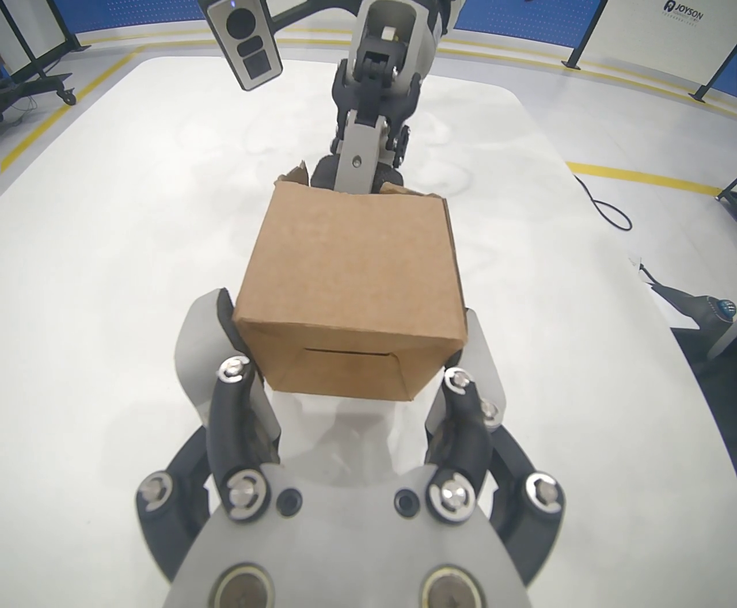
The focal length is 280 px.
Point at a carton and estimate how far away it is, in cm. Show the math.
Position in the image: (351, 278)
Opposite edges: (242, 282), (463, 306)
Apparent span = sqrt((463 - 242)**2 + (306 - 282)**2) = 222 px
Real span ~ 7.8 cm
Depth = focal length * real span / apparent span = 280 * 7.8 / 222 = 9.8 cm
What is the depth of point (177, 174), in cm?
25.4
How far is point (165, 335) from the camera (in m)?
0.172
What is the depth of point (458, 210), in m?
0.255
